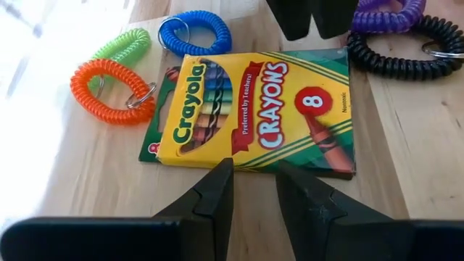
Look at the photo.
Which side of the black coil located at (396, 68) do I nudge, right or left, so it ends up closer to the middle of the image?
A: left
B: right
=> B
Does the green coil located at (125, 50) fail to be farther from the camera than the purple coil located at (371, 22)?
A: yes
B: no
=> B
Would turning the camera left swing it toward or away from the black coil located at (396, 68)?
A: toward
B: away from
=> B
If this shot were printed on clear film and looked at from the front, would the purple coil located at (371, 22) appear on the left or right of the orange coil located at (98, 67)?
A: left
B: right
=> B
